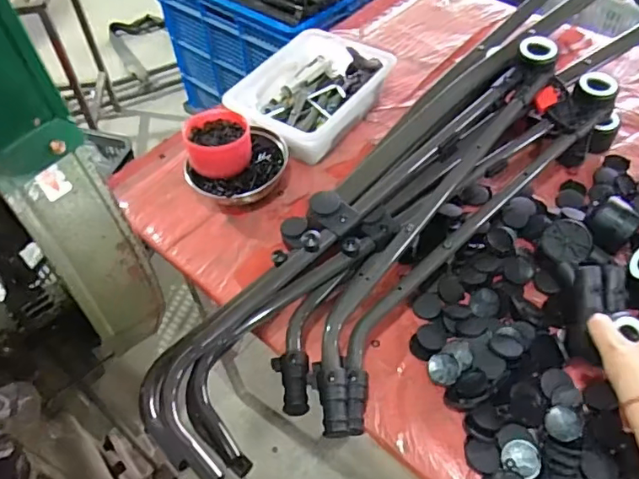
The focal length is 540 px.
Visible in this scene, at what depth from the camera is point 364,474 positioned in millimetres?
1318

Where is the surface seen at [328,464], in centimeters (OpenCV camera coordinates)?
(2.2, 55.5, 132.8)

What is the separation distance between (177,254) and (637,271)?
22.42 inches

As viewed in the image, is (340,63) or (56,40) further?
(56,40)

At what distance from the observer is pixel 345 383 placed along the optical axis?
536 millimetres

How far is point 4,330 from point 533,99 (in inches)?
29.11

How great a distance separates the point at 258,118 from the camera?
0.823 meters

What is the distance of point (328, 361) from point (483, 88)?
442 mm

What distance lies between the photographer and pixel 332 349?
1.813 feet

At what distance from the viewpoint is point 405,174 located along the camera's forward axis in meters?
0.672

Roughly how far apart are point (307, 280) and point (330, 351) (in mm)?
106

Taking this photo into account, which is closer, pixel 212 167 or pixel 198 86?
pixel 212 167

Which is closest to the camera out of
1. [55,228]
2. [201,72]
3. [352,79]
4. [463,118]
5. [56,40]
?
[55,228]

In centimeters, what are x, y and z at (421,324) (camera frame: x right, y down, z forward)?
(12.2, 10.1, 63.9)

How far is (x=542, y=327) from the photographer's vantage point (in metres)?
0.624

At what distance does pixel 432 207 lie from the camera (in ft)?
2.117

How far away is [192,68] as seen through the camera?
1.920 meters

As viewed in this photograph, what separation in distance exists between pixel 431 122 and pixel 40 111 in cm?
47.4

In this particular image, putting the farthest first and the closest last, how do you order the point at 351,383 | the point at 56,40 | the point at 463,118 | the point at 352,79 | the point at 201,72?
the point at 201,72
the point at 56,40
the point at 352,79
the point at 463,118
the point at 351,383

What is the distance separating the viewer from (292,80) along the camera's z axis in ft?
3.055

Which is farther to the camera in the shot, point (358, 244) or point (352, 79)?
point (352, 79)

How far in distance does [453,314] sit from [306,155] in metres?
0.340

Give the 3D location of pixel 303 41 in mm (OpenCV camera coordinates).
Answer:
(-29, -349, 950)
